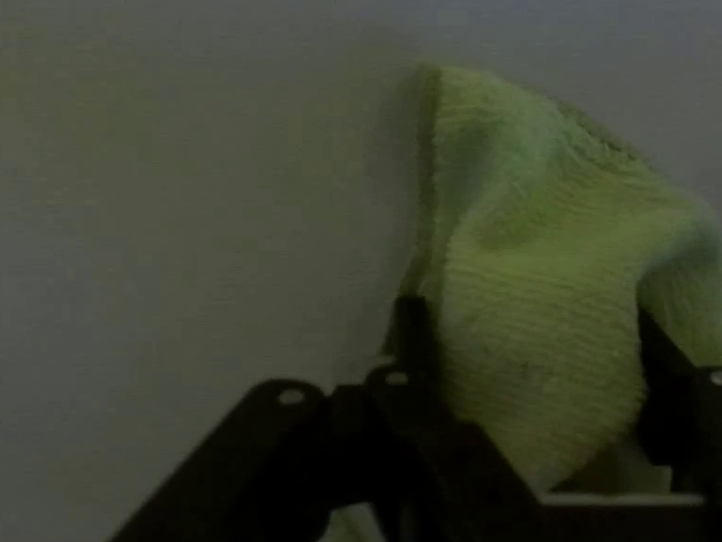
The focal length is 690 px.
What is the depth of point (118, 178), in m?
0.166
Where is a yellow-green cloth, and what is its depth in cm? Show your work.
Location: (543, 280)
Opposite edges: (420, 90), (643, 397)
Span in the image = √((643 - 420)² + (397 - 90)²) = 379 px
True span ≈ 8.5 cm
Depth = focal length · true span / span in the image = 690 · 8.5 / 379 = 15.5 cm
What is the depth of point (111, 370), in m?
0.172
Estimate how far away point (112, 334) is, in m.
0.171
